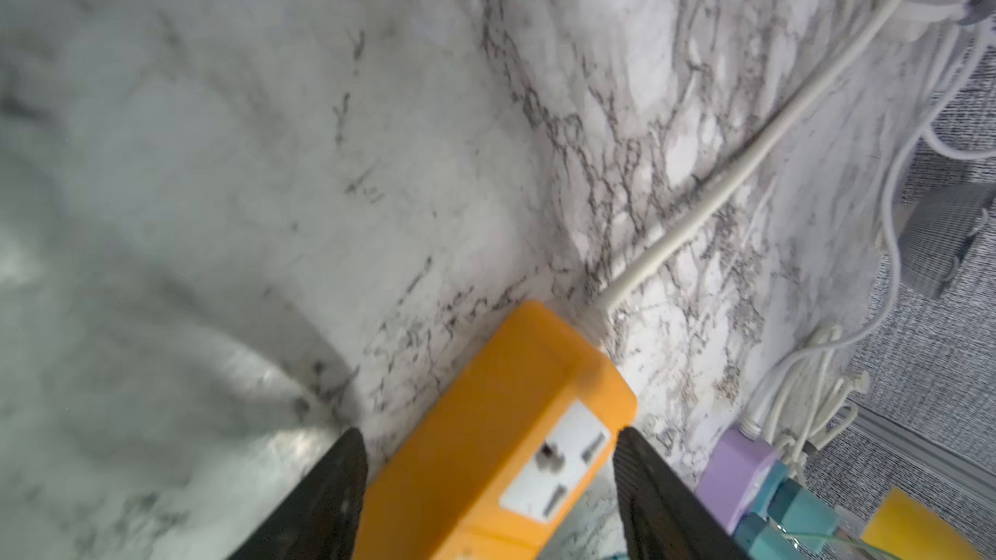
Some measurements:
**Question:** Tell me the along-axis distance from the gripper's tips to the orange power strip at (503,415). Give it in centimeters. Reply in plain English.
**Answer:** To be level with the orange power strip at (503,415), the gripper must still advance 0.9 centimeters.

